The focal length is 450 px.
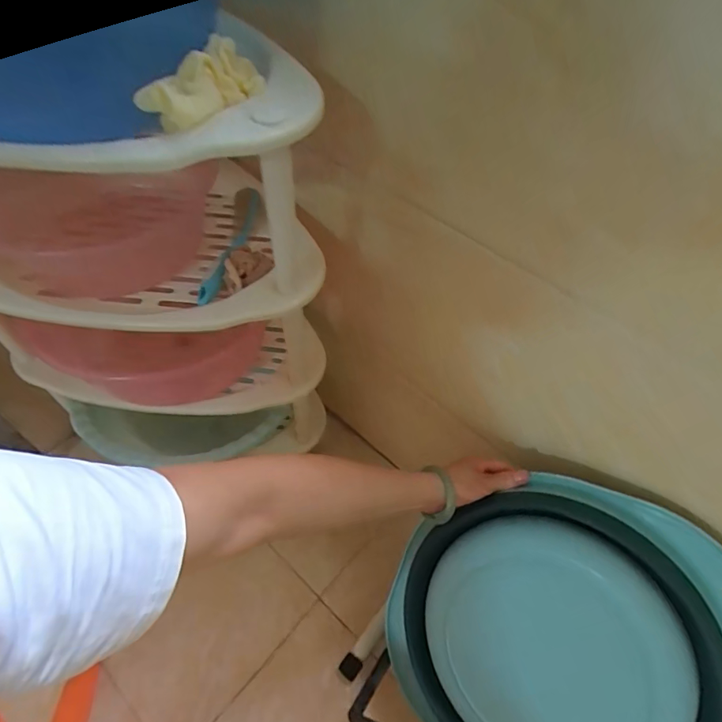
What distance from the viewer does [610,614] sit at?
1.530ft

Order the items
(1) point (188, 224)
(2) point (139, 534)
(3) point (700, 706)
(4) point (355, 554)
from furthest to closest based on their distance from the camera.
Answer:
(4) point (355, 554)
(1) point (188, 224)
(3) point (700, 706)
(2) point (139, 534)

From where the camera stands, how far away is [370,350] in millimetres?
798

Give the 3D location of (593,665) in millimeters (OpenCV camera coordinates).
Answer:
(239, 313, 467)

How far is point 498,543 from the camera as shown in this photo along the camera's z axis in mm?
530

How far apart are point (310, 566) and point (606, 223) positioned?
694 millimetres

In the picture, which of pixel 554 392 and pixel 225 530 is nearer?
pixel 225 530

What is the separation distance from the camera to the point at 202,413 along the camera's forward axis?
66.1 centimetres

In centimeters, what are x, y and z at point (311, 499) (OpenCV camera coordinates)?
(-4.4, 12.3, 40.5)

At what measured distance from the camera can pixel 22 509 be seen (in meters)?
0.188

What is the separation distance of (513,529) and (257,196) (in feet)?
1.762

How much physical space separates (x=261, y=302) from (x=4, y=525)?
0.355 meters

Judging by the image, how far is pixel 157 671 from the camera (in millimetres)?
707

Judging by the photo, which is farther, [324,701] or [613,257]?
[324,701]

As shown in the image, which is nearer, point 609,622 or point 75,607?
point 75,607

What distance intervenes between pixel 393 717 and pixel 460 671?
0.235 meters

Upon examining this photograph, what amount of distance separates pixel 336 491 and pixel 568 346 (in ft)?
1.176

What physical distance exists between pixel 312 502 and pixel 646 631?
358 mm

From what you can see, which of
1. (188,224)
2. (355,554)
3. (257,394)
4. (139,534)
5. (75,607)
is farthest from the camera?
(355,554)

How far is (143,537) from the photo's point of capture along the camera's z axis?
0.240m

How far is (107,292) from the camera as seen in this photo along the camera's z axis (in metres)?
0.547

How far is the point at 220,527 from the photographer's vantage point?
1.056 feet

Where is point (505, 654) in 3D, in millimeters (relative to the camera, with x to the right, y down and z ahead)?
(161, 327, 506)
